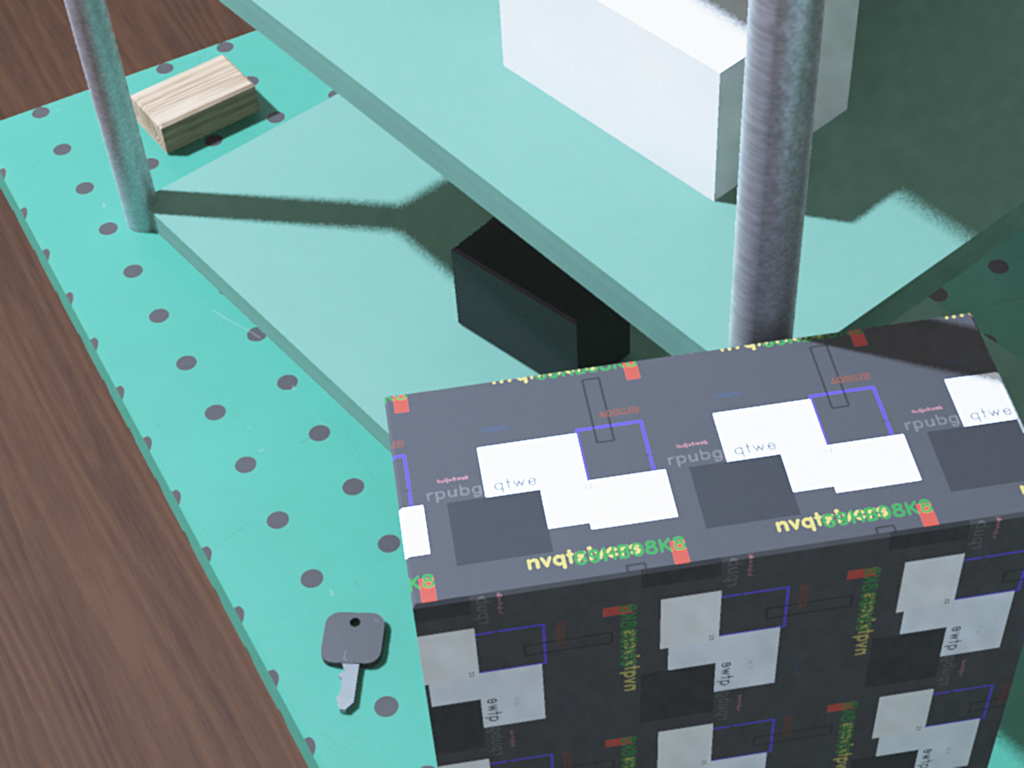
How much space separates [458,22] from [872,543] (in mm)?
254

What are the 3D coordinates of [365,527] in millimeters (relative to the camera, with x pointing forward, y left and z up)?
(679, 56, -55)

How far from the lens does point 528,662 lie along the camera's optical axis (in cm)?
40.5

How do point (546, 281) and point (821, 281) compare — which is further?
point (546, 281)

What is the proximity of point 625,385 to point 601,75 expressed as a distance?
131 millimetres

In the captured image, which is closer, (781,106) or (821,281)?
(781,106)

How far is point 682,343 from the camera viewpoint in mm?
478

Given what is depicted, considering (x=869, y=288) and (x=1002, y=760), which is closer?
(x=869, y=288)

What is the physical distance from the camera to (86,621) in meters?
1.759

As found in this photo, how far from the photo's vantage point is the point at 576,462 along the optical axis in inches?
16.04

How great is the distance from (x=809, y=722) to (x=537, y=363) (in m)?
0.286

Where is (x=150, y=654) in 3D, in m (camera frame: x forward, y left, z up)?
(1.729, 0.350, -0.262)

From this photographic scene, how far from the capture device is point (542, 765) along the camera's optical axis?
17.27 inches

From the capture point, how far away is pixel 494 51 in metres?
0.560

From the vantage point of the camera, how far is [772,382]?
421 millimetres

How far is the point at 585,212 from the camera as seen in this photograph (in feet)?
1.667

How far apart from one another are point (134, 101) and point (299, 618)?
11.87 inches
